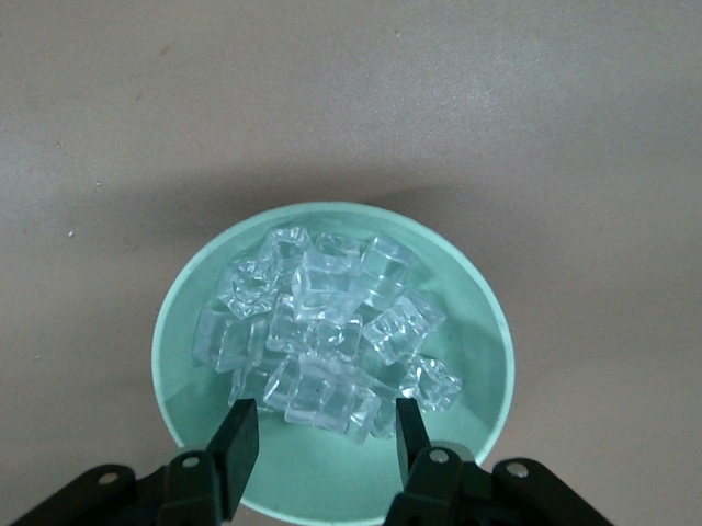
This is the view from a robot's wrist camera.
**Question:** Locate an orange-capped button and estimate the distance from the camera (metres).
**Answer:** There isn't an orange-capped button in this view.

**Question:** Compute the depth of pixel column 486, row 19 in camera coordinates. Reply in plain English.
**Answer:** That's 0.173 m.

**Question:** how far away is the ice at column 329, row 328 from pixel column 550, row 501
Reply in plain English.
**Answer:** Roughly 0.106 m.

